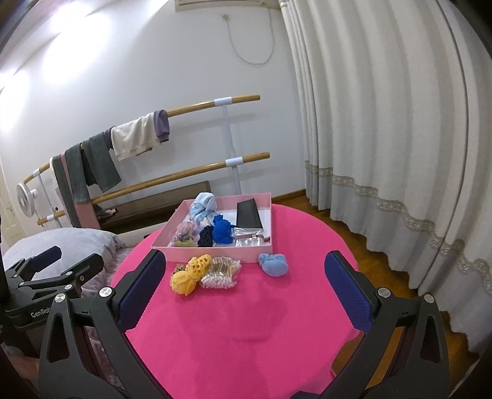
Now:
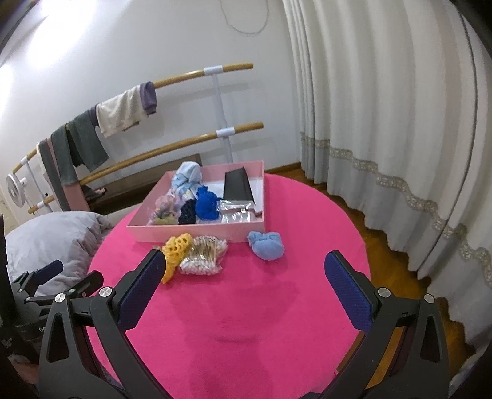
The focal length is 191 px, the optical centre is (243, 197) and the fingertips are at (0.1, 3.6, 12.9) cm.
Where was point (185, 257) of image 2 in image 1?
[206, 274]
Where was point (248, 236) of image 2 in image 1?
[259, 257]
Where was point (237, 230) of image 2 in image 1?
[249, 252]
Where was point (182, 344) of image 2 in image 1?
[198, 347]
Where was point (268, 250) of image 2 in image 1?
[275, 268]
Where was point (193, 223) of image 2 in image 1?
[211, 246]
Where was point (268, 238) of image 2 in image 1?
[275, 258]
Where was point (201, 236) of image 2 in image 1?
[219, 257]
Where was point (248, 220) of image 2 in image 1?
[258, 244]
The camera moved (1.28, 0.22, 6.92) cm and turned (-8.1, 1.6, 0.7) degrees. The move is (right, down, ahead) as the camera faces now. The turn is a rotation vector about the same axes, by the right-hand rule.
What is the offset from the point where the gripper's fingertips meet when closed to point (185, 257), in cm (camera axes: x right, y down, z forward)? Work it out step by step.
In image 1: (206, 274)
Lens distortion: small
Corrected for the turn = (206, 274) rotated by (8.1, -1.6, -0.7) degrees = (203, 245)
Shift in x = 203 - 185 = 18 px
Pixels from centre = 203 - 243 = -40 px
Depth = (focal length × move right - pixels from centre × move ahead) / shift = (191 × 1.28 - (-40) × 6.92) / 18 = (244.48 - (-276.8)) / 18 = 521.28 / 18 = 29.0 cm
Right of the camera ≈ -9.5 cm
Down from the camera ≈ 9.8 cm
From the fingertips = (right, down, depth) - fingertips = (-9.5, 9.8, 29.0) - (0.1, 3.6, 12.9) = (-9.6, 6.2, 16.1) cm
Between the fingers? no
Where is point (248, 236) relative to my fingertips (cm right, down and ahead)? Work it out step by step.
In image 1: (259, 257)
Lens distortion: small
Corrected for the turn = (259, 257) rotated by (8.1, -1.6, -0.7) degrees = (254, 228)
Shift in y = 228 - 236 = -8 px, too small to triangulate
Depth by eye ≈ 29.5 cm
Right of the camera ≈ 0.8 cm
Down from the camera ≈ 6.2 cm
From the fingertips = (right, down, depth) - fingertips = (0.8, 6.2, 29.5) - (0.1, 3.6, 12.9) = (0.7, 2.6, 16.6) cm
Between the fingers? no
